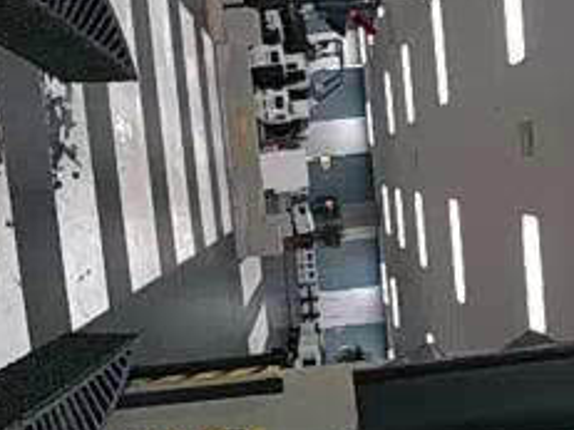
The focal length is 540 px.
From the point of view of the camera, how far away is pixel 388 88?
34.170ft

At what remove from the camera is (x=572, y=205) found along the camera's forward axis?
328.4cm

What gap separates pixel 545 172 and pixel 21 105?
3.202 m

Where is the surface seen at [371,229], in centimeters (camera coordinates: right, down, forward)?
(222.5, 38.8, 1402.5)

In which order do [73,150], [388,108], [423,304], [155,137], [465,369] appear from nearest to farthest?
[465,369] → [73,150] → [155,137] → [423,304] → [388,108]

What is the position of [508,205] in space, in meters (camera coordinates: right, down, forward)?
(1.892, -0.085, 4.487)

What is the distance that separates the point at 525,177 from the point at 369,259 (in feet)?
33.585

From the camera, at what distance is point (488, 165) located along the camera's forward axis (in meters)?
4.898

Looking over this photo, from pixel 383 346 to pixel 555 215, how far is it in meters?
11.102

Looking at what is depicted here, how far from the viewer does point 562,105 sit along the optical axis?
3273 millimetres

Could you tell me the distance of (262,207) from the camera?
7.800 m

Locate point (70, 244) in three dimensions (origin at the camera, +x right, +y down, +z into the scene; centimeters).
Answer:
(-94.9, 13.1, 245.2)

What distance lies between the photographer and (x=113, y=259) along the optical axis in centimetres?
288.9

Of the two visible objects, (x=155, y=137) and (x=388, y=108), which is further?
(x=388, y=108)

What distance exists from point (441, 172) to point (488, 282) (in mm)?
2037

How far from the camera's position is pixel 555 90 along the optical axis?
3.358 metres

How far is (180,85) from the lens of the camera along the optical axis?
14.956 feet

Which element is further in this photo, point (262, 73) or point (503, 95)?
point (262, 73)

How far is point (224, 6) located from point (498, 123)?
11.743 ft

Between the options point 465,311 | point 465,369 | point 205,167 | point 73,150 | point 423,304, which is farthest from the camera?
point 423,304

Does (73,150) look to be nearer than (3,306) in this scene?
No

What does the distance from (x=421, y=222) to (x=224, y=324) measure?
13.338 ft

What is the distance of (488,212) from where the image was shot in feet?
16.552
